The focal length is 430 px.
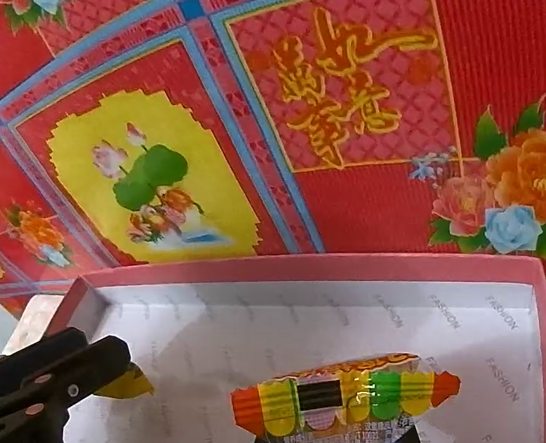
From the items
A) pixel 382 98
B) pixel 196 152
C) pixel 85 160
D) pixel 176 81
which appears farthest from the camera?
pixel 85 160

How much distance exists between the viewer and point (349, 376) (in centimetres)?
8.9

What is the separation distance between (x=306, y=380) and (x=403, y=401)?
0.023m

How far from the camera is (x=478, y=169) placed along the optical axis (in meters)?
0.137

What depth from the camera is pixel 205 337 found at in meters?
0.231

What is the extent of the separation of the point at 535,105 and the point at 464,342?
10.6 centimetres

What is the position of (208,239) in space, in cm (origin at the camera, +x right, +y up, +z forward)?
(-3.3, -0.9, 21.9)

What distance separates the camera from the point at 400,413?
0.285ft

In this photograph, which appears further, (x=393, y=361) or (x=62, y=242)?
(x=62, y=242)

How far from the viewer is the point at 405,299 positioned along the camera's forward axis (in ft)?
0.625

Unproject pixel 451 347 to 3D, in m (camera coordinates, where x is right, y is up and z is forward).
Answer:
(0.077, -0.053, 0.168)

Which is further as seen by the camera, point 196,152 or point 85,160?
point 85,160

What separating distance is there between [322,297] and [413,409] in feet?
0.406

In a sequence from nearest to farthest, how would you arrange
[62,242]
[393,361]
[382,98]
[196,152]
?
[393,361] < [382,98] < [196,152] < [62,242]

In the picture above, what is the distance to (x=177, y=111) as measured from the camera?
0.167 m

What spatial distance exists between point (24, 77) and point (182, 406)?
18.3cm

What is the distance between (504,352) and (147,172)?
0.180 m

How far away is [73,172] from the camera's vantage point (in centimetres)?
21.7

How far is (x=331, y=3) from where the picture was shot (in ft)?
0.382

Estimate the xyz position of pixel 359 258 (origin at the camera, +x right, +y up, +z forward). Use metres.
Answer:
(0.038, -0.016, 0.188)

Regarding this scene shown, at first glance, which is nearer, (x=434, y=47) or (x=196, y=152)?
(x=434, y=47)

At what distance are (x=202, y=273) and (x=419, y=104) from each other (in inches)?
5.94

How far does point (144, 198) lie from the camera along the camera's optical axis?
213mm
